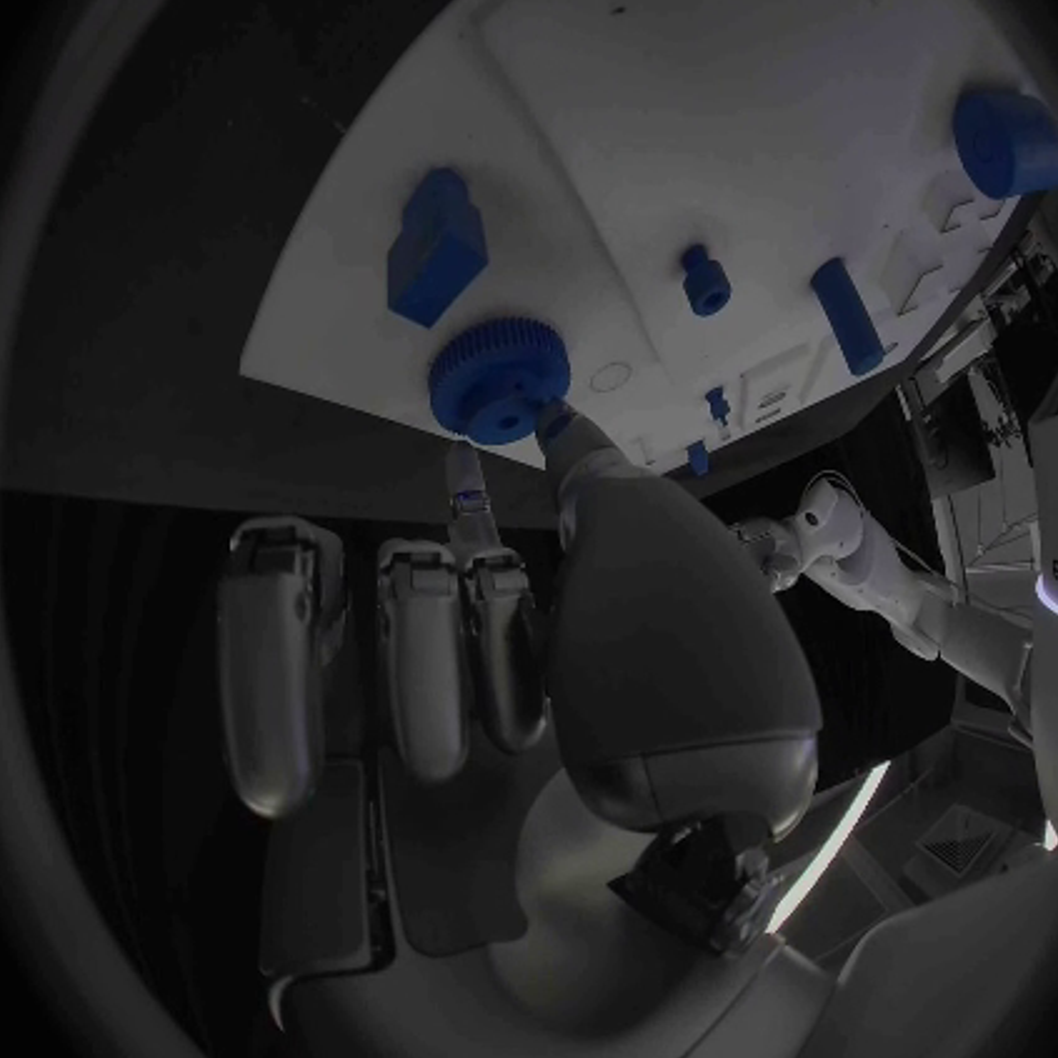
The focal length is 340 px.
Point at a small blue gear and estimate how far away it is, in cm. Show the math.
Location: (488, 383)
Edges: (447, 430), (548, 329)
Size in the image = sqrt((548 - 447)^2 + (430 - 329)^2) = 143 px
Physical size ≈ 5.4 cm
Distance from the camera = focal length * physical size / size in the image = 340 * 5.4 / 143 = 12.8 cm
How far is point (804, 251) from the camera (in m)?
0.09
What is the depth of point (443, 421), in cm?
13.5
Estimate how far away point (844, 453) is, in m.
1.04
